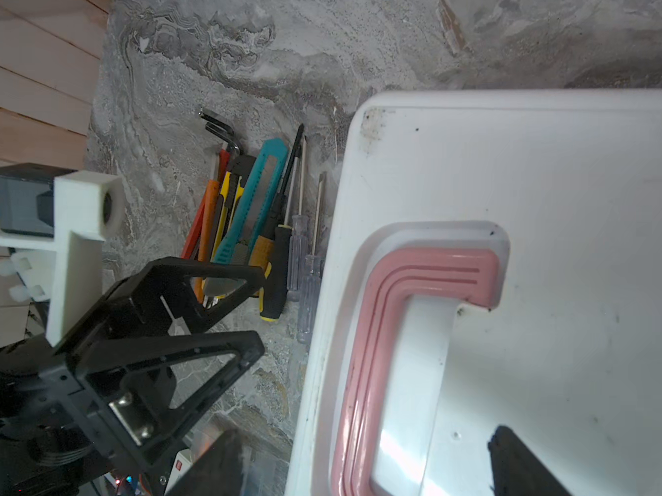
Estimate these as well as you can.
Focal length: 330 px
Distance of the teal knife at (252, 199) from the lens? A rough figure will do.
0.33 m
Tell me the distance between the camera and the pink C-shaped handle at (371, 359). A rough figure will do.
0.14 m
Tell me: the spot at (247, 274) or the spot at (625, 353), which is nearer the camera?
the spot at (625, 353)
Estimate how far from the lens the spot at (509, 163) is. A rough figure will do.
0.12 m
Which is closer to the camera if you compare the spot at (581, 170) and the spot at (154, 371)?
the spot at (581, 170)
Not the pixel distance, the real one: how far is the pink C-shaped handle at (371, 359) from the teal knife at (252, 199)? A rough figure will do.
0.23 m
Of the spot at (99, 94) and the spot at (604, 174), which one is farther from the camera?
the spot at (99, 94)
